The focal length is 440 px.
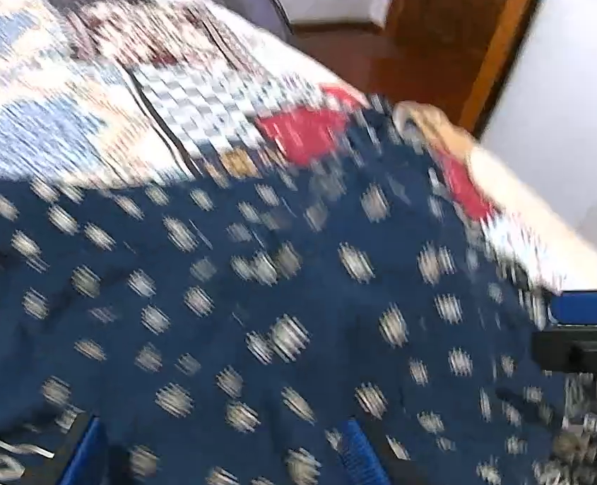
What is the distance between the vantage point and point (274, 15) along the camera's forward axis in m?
1.435

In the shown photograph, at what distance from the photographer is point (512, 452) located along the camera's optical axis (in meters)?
0.157

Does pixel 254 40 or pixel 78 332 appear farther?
pixel 254 40

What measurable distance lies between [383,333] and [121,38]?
1.588 feet

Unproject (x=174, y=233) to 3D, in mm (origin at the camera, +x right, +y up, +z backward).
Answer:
(-65, 6, -224)

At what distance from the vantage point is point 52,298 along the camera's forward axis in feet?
0.597

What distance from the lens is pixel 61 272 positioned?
190 mm

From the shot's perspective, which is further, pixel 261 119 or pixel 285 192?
pixel 261 119

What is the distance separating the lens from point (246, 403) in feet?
0.534

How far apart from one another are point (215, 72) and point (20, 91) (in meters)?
0.206

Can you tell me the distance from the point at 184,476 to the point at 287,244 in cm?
13.1

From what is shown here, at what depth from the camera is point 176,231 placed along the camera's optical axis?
225 millimetres

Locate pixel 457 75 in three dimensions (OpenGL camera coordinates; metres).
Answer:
(0.748, 0.780, -1.808)

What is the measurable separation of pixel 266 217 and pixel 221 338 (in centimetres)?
8.8

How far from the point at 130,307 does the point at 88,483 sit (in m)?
0.113

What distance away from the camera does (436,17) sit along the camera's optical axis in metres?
1.773

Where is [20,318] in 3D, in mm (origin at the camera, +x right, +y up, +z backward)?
(-134, -33, -177)

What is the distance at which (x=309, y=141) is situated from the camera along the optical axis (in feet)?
1.302

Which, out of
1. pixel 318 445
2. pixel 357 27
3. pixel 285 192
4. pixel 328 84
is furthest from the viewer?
pixel 357 27

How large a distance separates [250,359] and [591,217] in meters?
0.886

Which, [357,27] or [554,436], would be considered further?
[357,27]

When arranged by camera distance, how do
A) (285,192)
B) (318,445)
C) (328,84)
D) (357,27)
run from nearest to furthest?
(318,445)
(285,192)
(328,84)
(357,27)

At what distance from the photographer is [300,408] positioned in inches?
6.43
